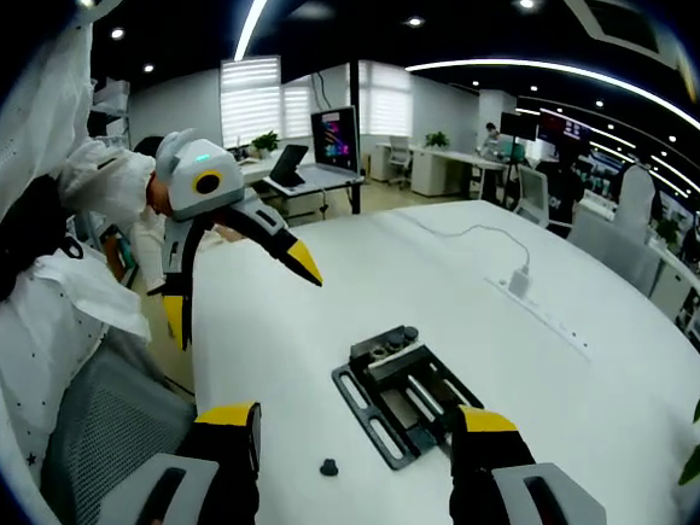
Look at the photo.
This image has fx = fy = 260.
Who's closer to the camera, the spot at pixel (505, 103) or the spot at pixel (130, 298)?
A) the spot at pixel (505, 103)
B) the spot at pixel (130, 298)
B
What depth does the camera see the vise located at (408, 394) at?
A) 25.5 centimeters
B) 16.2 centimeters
A
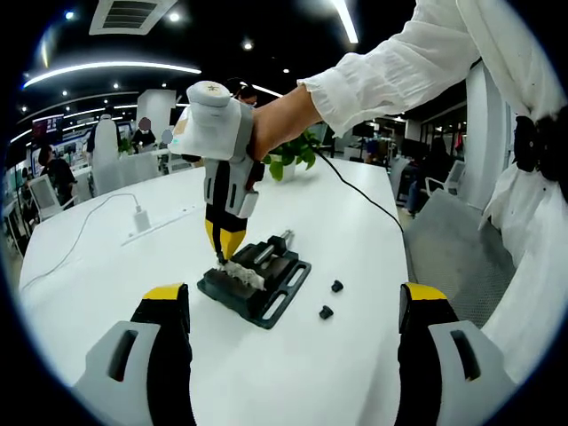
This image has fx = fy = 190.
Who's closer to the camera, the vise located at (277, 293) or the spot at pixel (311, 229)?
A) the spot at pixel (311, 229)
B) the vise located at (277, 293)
B
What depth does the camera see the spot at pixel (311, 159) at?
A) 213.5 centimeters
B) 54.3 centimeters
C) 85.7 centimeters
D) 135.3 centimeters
C
